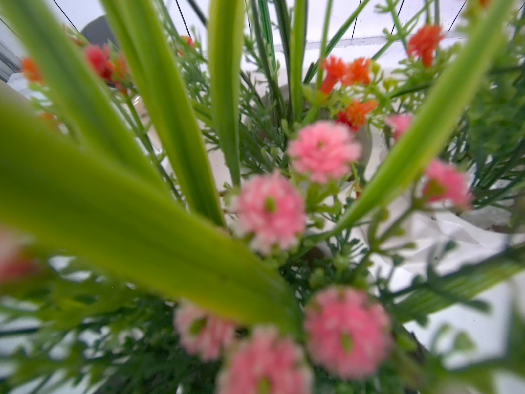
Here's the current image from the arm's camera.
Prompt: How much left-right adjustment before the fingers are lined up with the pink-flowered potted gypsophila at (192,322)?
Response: 2.1 cm to the left

